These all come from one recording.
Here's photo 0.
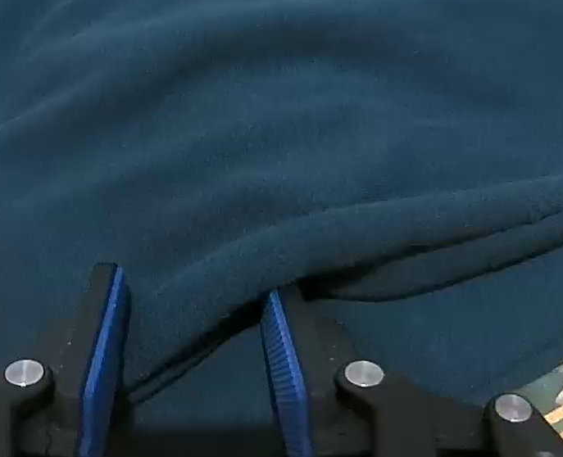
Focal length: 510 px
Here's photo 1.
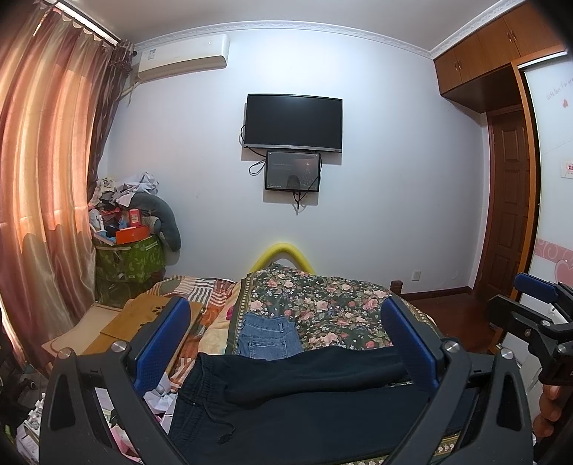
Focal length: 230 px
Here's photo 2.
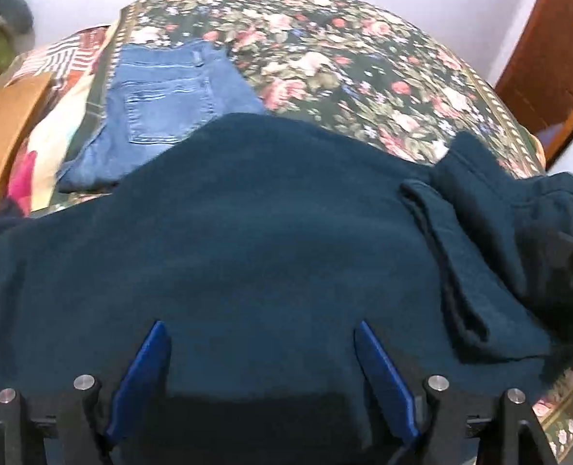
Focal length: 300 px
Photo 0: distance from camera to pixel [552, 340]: 0.115 meters.
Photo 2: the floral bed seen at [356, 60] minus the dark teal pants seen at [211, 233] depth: 0.201 meters.
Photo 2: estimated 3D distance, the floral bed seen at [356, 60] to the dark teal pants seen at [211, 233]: 0.346 meters.
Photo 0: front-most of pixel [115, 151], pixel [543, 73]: Pixel [115, 151].
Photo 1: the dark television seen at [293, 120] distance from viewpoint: 1.530 meters.
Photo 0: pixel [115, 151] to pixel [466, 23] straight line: 0.129 meters.
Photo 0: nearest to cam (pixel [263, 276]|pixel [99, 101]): Pixel [263, 276].
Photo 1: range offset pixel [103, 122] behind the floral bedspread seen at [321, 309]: 0.462 meters.
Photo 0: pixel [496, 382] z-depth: 0.110 meters.
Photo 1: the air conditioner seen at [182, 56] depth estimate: 1.307 meters.
